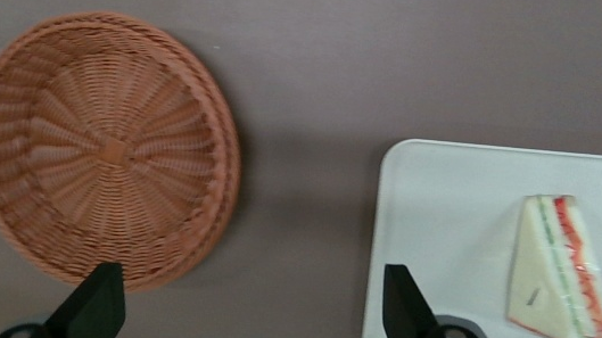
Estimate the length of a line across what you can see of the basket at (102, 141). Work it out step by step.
True span ≈ 29.0 cm
Opposite edges: (41, 24), (169, 280)
Apparent span = √((169 - 41)² + (280 - 24)²) = 286 px
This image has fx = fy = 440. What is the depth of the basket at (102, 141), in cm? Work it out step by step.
Depth = focal length × true span / apparent span = 440 × 29.0 / 286 = 44.6 cm
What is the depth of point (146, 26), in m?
0.42
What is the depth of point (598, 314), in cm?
38.6
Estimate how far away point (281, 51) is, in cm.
46.9
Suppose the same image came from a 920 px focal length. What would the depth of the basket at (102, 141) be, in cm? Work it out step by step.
Depth = focal length × true span / apparent span = 920 × 29.0 / 286 = 93.3 cm
